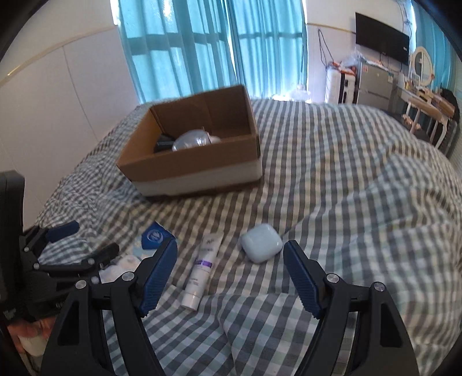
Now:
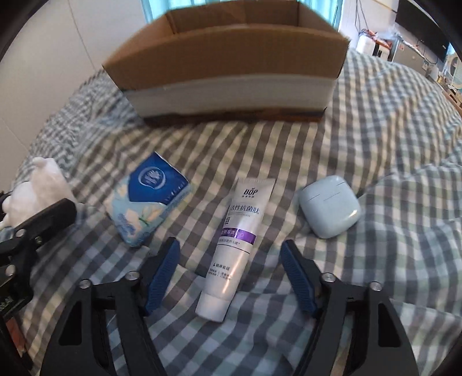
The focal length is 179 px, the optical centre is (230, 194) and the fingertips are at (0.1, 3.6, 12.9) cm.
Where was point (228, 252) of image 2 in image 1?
[197, 271]
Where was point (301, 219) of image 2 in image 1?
[242, 253]
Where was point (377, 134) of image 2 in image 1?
[302, 185]
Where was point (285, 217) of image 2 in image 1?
[231, 253]
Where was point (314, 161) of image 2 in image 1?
[253, 216]
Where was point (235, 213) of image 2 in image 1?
[201, 252]
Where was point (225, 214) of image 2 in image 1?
[197, 254]
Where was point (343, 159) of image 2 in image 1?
[272, 211]
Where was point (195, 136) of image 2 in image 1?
[179, 209]
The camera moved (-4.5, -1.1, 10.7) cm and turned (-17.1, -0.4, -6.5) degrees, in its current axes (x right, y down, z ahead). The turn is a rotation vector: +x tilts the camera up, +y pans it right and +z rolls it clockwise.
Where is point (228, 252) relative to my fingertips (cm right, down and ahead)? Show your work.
In image 1: (197, 271)
Lens distortion: too large to triangulate
Depth ≈ 11.5 cm
Right of the camera = (x - centre x) · depth / focal length = (228 - 230) · 11.5 / 179 = -0.1 cm
Down from the camera = (y - centre y) · depth / focal length = (252 - 194) · 11.5 / 179 = 3.7 cm
Offset = (right, down, depth) - fingertips = (-0.1, 3.7, 11.5) - (0.1, 3.6, 12.9) = (-0.2, 0.1, -1.4) cm
Between the fingers? yes
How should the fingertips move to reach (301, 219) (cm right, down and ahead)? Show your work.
In image 1: (242, 253)
Lens distortion: small
Without the rotation = (242, 253) rotated by (17.1, 0.4, 6.5) degrees = (239, 199)
Shift in x = 239 - 301 = -62 px
Pixels from centre = 239 - 230 = 9 px
Depth = (focal length · move right - pixels from centre · move ahead) / shift = (179 · (-4.5) - 9 · 10.7) / (-62) = (-805.5 - 96.3) / (-62) = -901.8 / (-62) = 14.5 cm
Right of the camera ≈ 6.1 cm
Down from the camera ≈ 2.2 cm
Offset = (right, down, depth) - fingertips = (6.1, 2.2, 14.5) - (0.1, 3.6, 12.9) = (6.0, -1.4, 1.6) cm
Between the fingers? no
